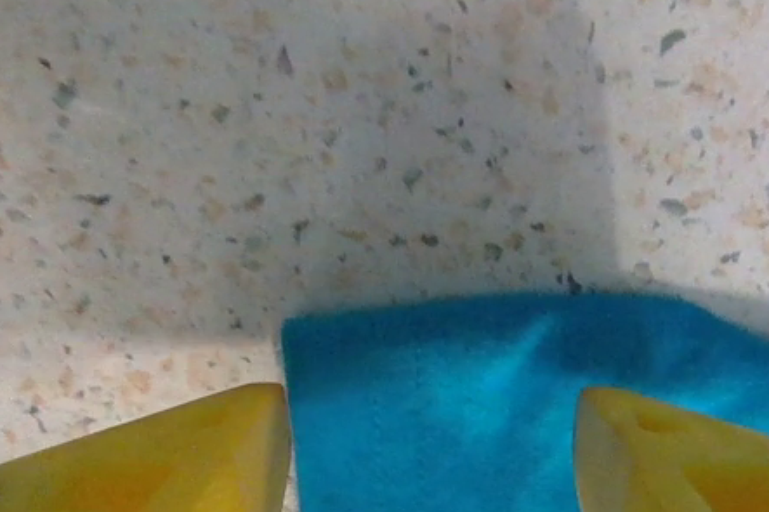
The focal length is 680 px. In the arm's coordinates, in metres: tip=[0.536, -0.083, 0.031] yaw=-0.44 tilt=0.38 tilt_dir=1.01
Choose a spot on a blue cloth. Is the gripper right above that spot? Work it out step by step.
Blue cloth: at (433, 408)
Spot straight below the gripper: (426, 385)
Error right in the image ≈ 0.001 m
Error up in the image ≈ -0.004 m
Image right, in the arm's axes = (cos(yaw), sin(yaw)) = (cos(-0.44), sin(-0.44)) = (0.905, -0.426)
Image up, in the arm's axes = (-sin(yaw), cos(yaw)) = (0.426, 0.905)
Move = error right * image right + error up * image up = 0.001 * (0.905, -0.426) + (-0.004) * (0.426, 0.905) = (-0.001, -0.004) m
Target = tip + move = (0.536, -0.083) + (-0.001, -0.004) = (0.535, -0.087) m
Distance to move = sqrt((-0.001)^2 + (-0.004)^2) = 0.004 m
Lined up (within 0.02 m)? 0.004 < 0.02, so yes
